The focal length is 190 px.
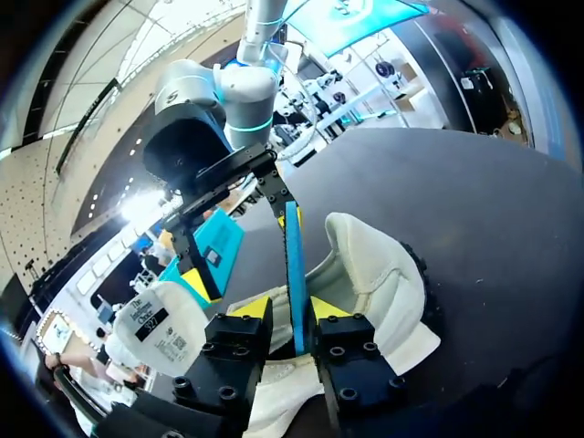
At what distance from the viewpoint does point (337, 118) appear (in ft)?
6.804

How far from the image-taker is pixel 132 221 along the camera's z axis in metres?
4.752

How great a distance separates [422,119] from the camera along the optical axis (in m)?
1.342

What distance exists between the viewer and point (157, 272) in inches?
167.14

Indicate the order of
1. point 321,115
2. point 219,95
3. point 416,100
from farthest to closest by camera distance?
point 321,115 > point 416,100 > point 219,95

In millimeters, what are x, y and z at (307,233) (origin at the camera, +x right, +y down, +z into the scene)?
(35, 19, 387)

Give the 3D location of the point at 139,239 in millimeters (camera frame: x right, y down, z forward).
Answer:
(-4828, 509, 4756)

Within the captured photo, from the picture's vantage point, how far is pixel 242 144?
1.125 ft

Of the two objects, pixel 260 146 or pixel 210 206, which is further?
pixel 210 206

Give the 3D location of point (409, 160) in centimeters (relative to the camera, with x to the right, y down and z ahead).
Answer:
(22.9, -12.2, 30.7)

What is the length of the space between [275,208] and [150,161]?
0.115m

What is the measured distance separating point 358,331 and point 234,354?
0.172ft

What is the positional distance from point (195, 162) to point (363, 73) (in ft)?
14.235

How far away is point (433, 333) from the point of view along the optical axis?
0.104m

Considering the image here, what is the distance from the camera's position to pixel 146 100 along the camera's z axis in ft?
12.616

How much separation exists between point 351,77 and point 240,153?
4726mm

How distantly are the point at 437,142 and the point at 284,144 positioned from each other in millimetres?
4785

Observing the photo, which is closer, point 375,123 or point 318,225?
point 318,225

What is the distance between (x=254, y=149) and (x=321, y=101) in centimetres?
315.0

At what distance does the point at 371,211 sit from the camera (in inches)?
11.35

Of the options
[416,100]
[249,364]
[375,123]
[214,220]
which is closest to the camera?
[249,364]

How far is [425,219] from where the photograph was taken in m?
0.195

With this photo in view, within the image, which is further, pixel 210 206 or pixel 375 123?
pixel 375 123
